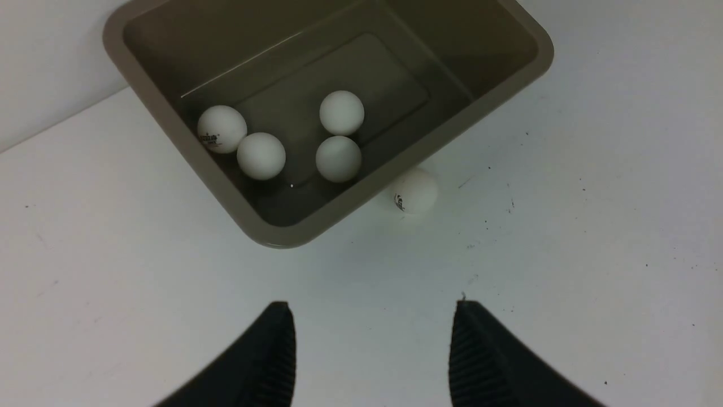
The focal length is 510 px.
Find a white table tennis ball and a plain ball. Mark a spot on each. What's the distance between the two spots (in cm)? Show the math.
White table tennis ball: at (222, 128), depth ≈ 41.0 cm
Plain ball: at (262, 153), depth ≈ 41.7 cm
Difference in the image plane ≈ 3.7 cm
Depth difference = 41.7 − 41.0 = 0.7 cm
Total distance = √(difference in the image plane² + depth difference²) = √(3.7² + 0.7²) = 3.8 cm
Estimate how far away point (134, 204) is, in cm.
41.7
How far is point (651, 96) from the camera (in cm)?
56.4
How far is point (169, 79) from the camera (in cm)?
43.7
